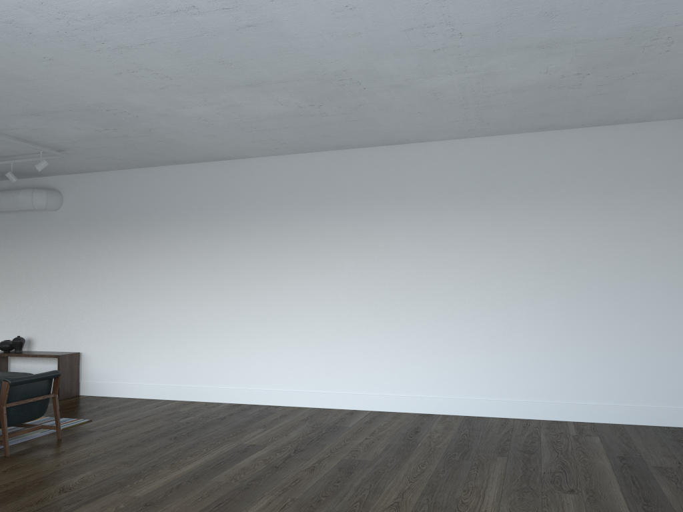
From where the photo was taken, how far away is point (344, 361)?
729 cm

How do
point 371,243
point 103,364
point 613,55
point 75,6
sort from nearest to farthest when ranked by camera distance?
point 75,6 < point 613,55 < point 371,243 < point 103,364

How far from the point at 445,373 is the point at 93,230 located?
539cm

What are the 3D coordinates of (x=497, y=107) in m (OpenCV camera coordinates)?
(1.52, -1.45, 5.78)

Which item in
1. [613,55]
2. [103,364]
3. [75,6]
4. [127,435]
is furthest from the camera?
[103,364]

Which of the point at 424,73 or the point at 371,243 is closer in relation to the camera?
the point at 424,73

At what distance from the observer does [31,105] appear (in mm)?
5516

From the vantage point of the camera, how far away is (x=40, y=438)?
6.02 m

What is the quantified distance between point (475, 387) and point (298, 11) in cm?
469

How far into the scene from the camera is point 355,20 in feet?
12.6

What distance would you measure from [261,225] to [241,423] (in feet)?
8.39

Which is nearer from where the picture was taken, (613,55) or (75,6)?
(75,6)

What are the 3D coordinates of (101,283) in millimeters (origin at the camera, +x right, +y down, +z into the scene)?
(-3454, 388, 8497)

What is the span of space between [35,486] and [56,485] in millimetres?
153

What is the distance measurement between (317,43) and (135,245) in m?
5.14

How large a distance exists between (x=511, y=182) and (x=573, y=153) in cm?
73

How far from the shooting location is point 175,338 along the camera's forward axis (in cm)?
806

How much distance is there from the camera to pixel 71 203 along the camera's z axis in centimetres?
873

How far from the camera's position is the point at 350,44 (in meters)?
4.23

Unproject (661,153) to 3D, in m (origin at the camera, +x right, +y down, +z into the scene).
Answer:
(3.41, -1.10, 6.30)

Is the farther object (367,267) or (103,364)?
(103,364)

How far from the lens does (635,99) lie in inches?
219

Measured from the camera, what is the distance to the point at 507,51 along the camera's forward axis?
439 cm
